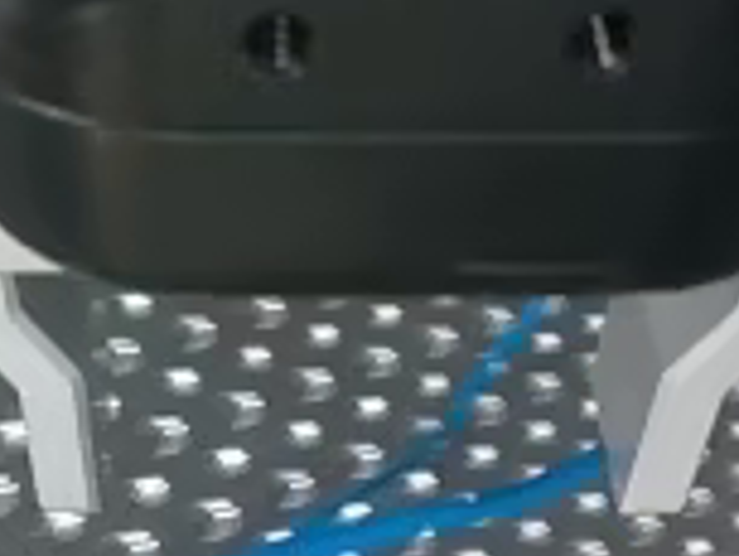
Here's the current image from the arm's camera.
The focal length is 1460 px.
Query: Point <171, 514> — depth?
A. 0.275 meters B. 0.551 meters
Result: A
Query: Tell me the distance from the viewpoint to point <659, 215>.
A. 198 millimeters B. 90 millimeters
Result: B
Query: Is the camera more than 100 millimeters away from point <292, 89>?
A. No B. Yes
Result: A
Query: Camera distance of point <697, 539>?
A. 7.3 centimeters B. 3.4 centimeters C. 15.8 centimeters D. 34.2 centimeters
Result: D
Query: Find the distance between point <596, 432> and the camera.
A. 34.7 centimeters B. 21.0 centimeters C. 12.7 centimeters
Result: A
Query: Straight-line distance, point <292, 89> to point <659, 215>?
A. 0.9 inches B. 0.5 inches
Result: A
